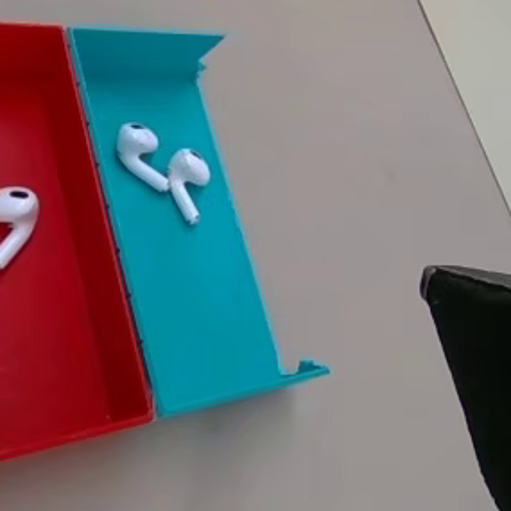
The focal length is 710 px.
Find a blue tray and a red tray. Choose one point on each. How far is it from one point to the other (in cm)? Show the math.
Blue tray: at (190, 278), depth ~ 28.5 cm
Red tray: at (58, 379), depth ~ 24.5 cm
Gap across the image ~ 5.7 cm
Depth gap = 28.5 - 24.5 = 4.0 cm
Total distance = sqrt(gap across the image**2 + depth gap**2) = sqrt(5.7**2 + 4.0**2) = 7.0 cm
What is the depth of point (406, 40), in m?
0.411
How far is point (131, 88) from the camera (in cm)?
30.4
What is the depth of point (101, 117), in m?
0.292
